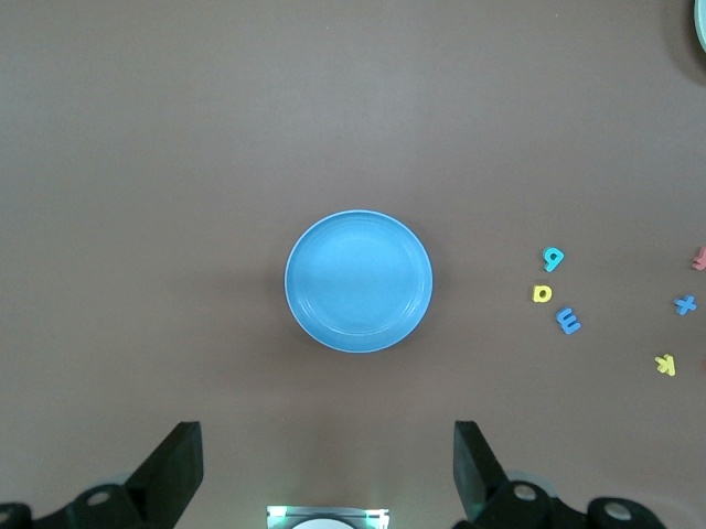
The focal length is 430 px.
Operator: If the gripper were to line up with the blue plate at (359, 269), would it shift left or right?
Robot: right
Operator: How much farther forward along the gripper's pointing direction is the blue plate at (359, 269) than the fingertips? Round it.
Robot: about 43 cm
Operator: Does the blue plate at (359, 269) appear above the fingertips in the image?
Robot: yes
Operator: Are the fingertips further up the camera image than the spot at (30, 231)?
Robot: no
